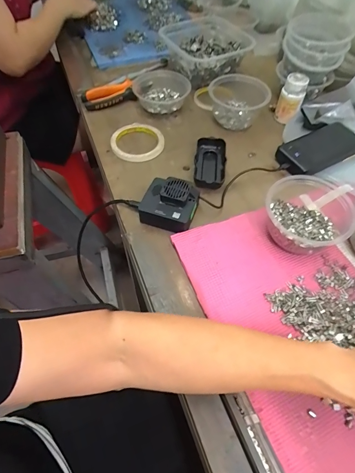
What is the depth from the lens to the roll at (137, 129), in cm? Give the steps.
Opposite edges: (110, 142), (164, 142)
Real span across the view: about 10.2 cm
Apparent span = 164 - 110 = 54 px
Focal length: about 300 px
Depth = focal length * real span / apparent span = 300 * 10.2 / 54 = 56.7 cm
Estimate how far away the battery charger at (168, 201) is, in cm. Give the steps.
Opposite edges: (144, 195), (196, 211)
Real span across the view: about 8.3 cm
Apparent span = sqrt((196 - 144)^2 + (211 - 195)^2) = 54 px
Depth = focal length * real span / apparent span = 300 * 8.3 / 54 = 46.1 cm
